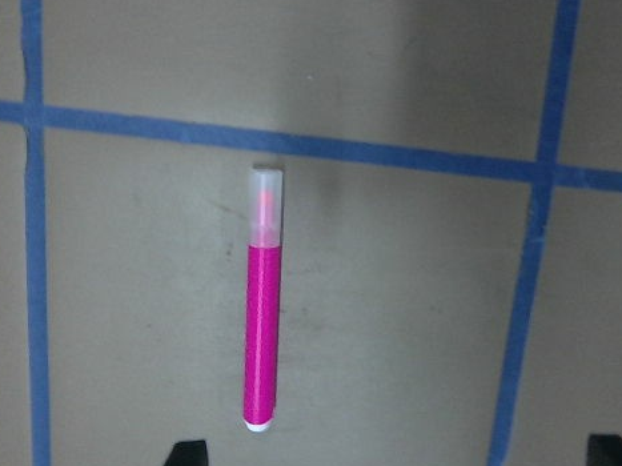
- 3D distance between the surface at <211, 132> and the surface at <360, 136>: 7.0 centimeters.
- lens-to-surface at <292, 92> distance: 28.6 centimeters.
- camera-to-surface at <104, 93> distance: 29.2 centimeters.
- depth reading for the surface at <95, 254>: 31.2 centimeters.
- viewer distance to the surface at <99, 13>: 28.3 centimeters.
